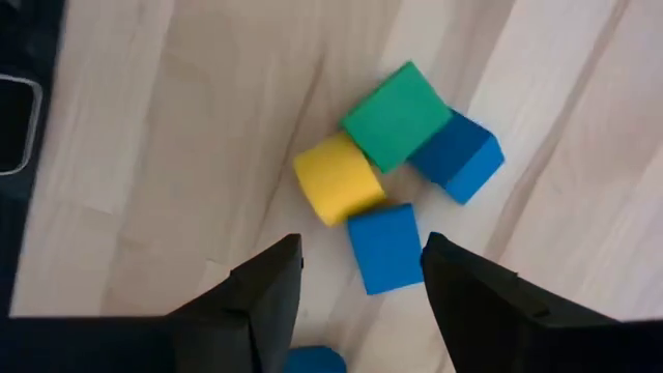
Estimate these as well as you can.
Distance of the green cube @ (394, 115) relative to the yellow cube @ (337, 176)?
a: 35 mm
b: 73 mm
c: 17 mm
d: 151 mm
a
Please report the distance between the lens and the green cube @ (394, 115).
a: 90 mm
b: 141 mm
b
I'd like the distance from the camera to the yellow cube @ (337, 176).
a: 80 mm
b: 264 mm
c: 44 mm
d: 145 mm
d
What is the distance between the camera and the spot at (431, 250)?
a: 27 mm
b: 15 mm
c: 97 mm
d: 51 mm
c
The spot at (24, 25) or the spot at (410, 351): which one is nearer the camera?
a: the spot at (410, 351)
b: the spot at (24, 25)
b
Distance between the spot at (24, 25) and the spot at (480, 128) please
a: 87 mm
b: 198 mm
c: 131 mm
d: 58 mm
b
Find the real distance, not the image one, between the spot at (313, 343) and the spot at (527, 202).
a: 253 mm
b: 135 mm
b
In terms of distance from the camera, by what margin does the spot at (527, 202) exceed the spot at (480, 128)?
24 mm
